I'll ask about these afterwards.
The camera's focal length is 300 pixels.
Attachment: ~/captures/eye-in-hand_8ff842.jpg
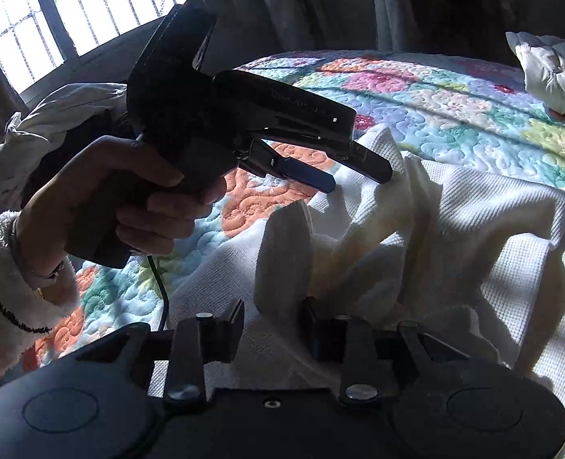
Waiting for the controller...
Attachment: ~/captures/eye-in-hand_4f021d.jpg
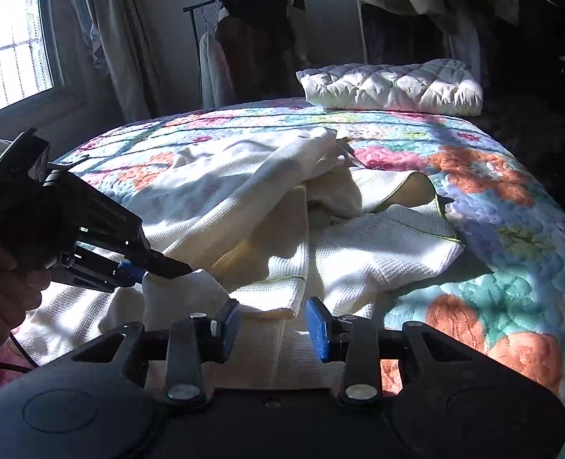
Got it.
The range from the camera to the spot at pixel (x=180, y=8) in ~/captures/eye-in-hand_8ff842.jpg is 5.2 in.
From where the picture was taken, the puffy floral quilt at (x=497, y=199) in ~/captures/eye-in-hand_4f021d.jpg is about 12.2 in away.
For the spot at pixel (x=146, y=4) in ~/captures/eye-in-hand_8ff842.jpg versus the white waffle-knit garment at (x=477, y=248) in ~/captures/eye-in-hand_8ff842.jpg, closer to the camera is the white waffle-knit garment at (x=477, y=248) in ~/captures/eye-in-hand_8ff842.jpg.
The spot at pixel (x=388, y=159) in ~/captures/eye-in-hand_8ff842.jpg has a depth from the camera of 8.1 in.
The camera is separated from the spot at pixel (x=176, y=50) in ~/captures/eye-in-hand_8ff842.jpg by 5.5 in.
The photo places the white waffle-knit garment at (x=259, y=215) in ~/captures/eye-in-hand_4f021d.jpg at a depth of 11.1 in.
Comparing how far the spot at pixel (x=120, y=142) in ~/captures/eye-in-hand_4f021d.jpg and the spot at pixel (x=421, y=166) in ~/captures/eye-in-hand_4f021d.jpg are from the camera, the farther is the spot at pixel (x=120, y=142) in ~/captures/eye-in-hand_4f021d.jpg.
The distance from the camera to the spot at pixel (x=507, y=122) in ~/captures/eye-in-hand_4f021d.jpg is 43.2 in.
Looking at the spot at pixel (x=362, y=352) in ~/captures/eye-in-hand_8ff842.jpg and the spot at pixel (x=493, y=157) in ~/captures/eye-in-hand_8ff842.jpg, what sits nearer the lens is the spot at pixel (x=362, y=352) in ~/captures/eye-in-hand_8ff842.jpg.
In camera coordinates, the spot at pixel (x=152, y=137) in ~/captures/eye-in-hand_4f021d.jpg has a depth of 32.1 in.
